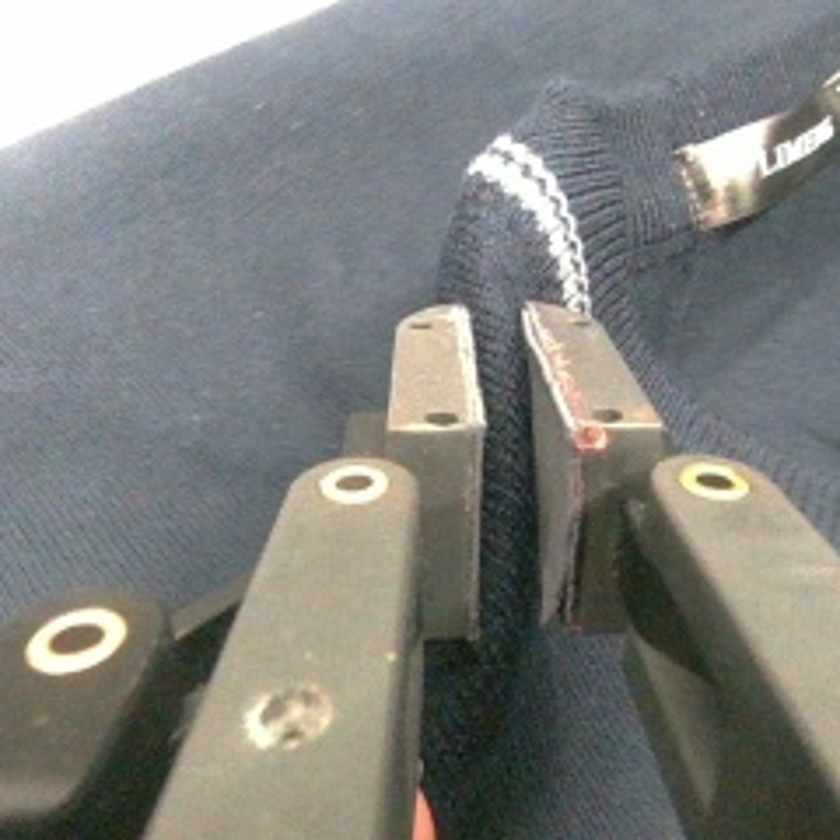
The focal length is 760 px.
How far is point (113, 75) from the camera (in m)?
0.213
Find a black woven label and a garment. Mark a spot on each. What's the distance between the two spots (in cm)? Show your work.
Black woven label: pixel (743, 169), depth ≈ 17.3 cm
Garment: pixel (40, 369), depth ≈ 15.9 cm
Gap in the image plane ≈ 16.0 cm
Depth gap = 17.3 - 15.9 = 1.4 cm
Distance = √(gap in the image plane² + depth gap²) = √(16.0² + 1.4²) = 16.1 cm
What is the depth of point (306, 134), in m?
0.192
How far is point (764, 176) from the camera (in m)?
0.176
